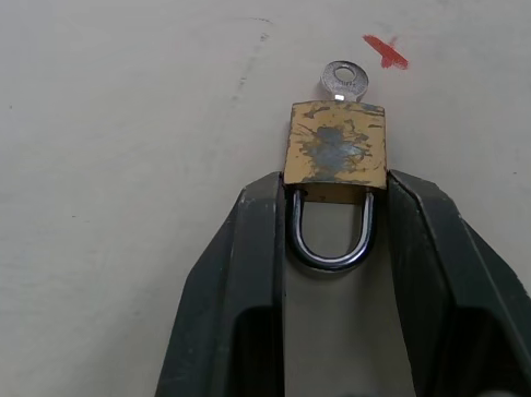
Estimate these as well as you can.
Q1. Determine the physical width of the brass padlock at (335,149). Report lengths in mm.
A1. around 22 mm

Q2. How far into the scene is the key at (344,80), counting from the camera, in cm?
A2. around 11.0 cm

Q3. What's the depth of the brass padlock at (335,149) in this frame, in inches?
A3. around 3.7 in

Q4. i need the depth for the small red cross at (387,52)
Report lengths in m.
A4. around 0.119 m

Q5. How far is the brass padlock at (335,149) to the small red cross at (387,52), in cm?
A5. around 4.0 cm

